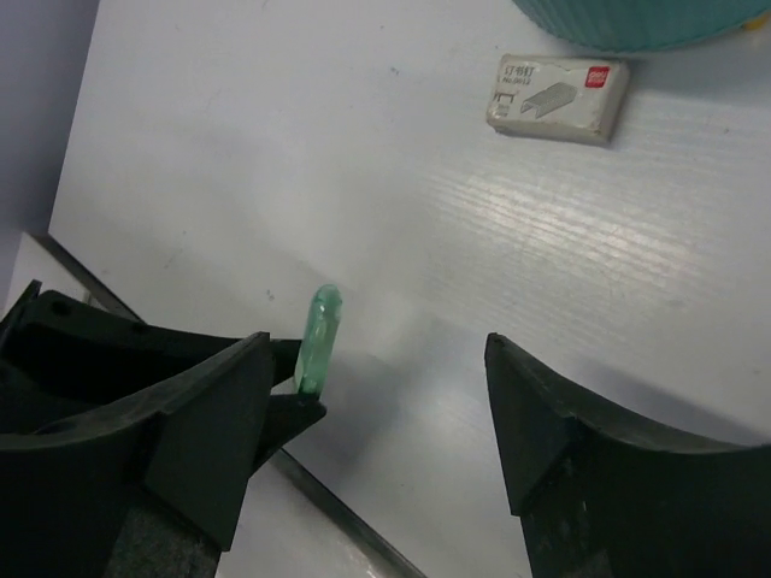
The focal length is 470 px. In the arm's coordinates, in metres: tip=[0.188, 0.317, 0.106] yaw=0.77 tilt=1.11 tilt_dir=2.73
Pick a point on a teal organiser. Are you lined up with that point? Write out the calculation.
Teal organiser: at (606, 24)
Where the gripper would land if lowered straight down: (501, 343)
Offset right in the image ≈ 0.062 m
Offset up in the image ≈ 0.108 m
Image right, in the arm's axes = (cos(yaw), sin(yaw)) = (cos(0.77), sin(0.77)) = (0.718, 0.696)
Image up, in the arm's axes = (-sin(yaw), cos(yaw)) = (-0.696, 0.718)
Move = offset right × image right + offset up × image up = 0.062 × (0.718, 0.696) + 0.108 × (-0.696, 0.718) = (-0.031, 0.121) m
Goal = tip + move = (0.188, 0.317) + (-0.031, 0.121) = (0.157, 0.438) m
Length of the move = √((-0.031)² + 0.121²) = 0.125 m
Lined up (within 0.02 m)? 0.125 ≥ 0.02, so no
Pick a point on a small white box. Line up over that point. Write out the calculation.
Small white box: at (566, 99)
Where the gripper would land if lowered straight down: (501, 343)
Offset right in the image ≈ 0.039 m
Offset up in the image ≈ 0.101 m
Image right, in the arm's axes = (cos(yaw), sin(yaw)) = (cos(0.77), sin(0.77)) = (0.718, 0.696)
Image up, in the arm's axes = (-sin(yaw), cos(yaw)) = (-0.696, 0.718)
Move = offset right × image right + offset up × image up = 0.039 × (0.718, 0.696) + 0.101 × (-0.696, 0.718) = (-0.042, 0.100) m
Goal = tip + move = (0.188, 0.317) + (-0.042, 0.100) = (0.146, 0.417) m
Length of the move = √((-0.042)² + 0.100²) = 0.108 m
Lined up to begin with (within 0.02 m)? 0.108 ≥ 0.02, so no
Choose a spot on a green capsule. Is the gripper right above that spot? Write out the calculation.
Green capsule: at (311, 367)
Where the gripper would land if lowered straight down: (501, 343)
Offset right in the image ≈ -0.053 m
Offset up in the image ≈ -0.010 m
Image right, in the arm's axes = (cos(yaw), sin(yaw)) = (cos(0.77), sin(0.77)) = (0.718, 0.696)
Image up, in the arm's axes = (-sin(yaw), cos(yaw)) = (-0.696, 0.718)
Move = offset right × image right + offset up × image up = -0.053 × (0.718, 0.696) + (-0.010) × (-0.696, 0.718) = (-0.031, -0.044) m
Goal = tip + move = (0.188, 0.317) + (-0.031, -0.044) = (0.157, 0.273) m
Length of the move = √((-0.031)² + (-0.044)²) = 0.054 m
Lined up (within 0.02 m)? 0.054 ≥ 0.02, so no
